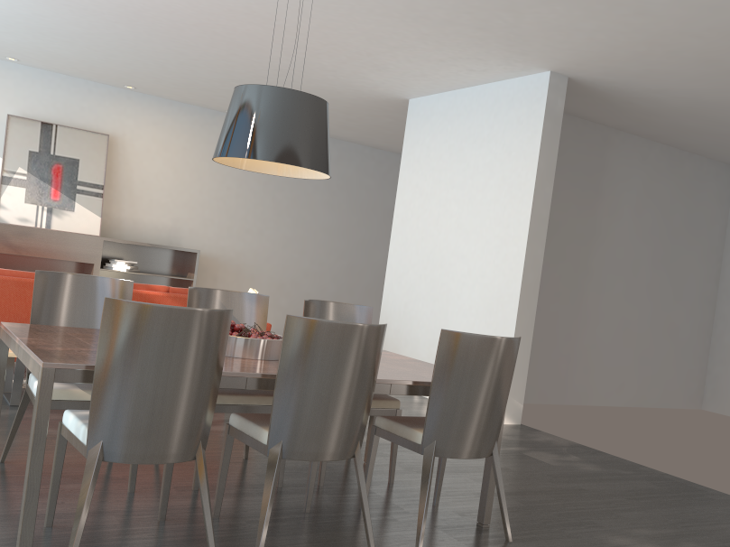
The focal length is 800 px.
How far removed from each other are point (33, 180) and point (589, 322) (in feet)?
22.7

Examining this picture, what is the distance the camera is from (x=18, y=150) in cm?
1001

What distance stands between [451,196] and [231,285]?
186 inches

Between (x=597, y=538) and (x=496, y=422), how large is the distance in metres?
0.88

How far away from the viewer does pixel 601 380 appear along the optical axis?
9.11 meters

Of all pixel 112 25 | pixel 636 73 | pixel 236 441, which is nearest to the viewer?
pixel 236 441

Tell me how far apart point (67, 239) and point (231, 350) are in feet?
23.0

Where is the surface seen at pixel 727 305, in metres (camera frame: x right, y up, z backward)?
(4.60, -0.41, -9.95)

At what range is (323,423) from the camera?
127 inches

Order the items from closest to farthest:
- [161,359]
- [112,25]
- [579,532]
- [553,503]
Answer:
[161,359] → [579,532] → [553,503] → [112,25]

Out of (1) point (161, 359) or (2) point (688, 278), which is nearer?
(1) point (161, 359)

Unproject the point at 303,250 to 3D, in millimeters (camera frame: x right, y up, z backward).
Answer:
(-933, 350, -12280)

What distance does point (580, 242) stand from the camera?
346 inches

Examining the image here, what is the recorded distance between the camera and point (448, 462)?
5244mm

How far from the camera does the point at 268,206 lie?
11936 mm

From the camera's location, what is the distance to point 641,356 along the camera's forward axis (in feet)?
30.9

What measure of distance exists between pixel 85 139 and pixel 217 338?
8295 mm

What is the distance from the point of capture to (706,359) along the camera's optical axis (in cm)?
1008

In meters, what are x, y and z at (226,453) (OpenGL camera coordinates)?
(-0.61, -0.80, -3.56)

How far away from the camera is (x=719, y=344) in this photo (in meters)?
9.98

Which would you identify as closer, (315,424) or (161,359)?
(161,359)

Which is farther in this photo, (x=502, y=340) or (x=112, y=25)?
(x=112, y=25)

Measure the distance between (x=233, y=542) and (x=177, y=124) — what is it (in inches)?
344
